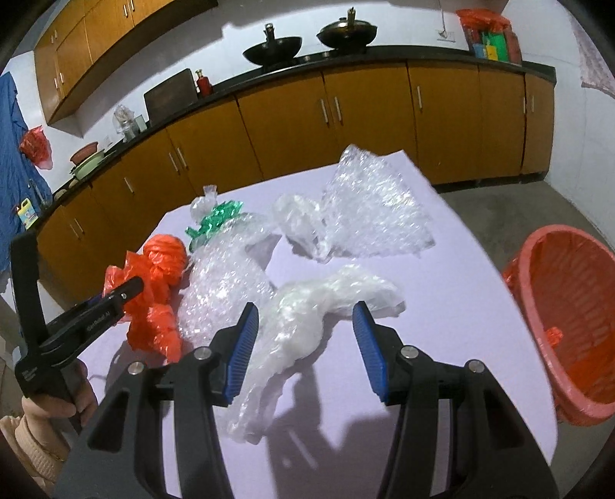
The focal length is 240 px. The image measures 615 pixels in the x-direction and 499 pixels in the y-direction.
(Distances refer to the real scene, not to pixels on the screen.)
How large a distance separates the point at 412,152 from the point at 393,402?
1.156m

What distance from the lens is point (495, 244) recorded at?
78.3cm

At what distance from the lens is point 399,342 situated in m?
0.084

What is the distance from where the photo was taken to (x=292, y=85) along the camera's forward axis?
2.633ft

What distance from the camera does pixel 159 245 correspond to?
266mm

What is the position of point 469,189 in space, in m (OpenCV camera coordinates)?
(0.953, -0.361, 1.101)

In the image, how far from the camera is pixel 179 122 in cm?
87.7

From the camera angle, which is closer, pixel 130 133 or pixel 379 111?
pixel 379 111

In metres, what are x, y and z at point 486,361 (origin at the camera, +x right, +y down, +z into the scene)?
(0.136, 0.083, 0.125)

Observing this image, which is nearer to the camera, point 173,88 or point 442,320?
point 442,320

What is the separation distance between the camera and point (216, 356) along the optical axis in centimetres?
7.4

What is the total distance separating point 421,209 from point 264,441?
0.287 m

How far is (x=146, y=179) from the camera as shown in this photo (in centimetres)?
105.6

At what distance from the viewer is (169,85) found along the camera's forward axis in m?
1.117

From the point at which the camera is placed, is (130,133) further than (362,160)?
Yes

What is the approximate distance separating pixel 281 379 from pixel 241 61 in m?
1.655

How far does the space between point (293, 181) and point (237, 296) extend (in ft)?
0.991
